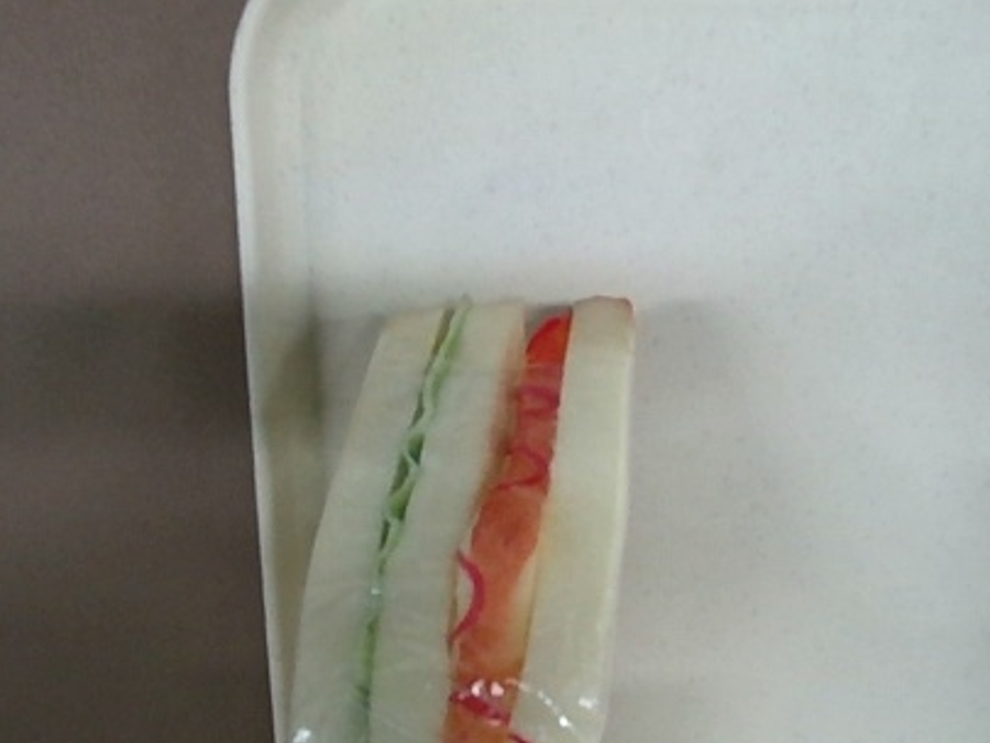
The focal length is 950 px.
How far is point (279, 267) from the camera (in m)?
0.199
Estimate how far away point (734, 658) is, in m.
0.220
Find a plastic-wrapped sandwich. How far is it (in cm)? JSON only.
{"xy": [468, 551], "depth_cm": 14.4}
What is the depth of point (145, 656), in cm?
22.6
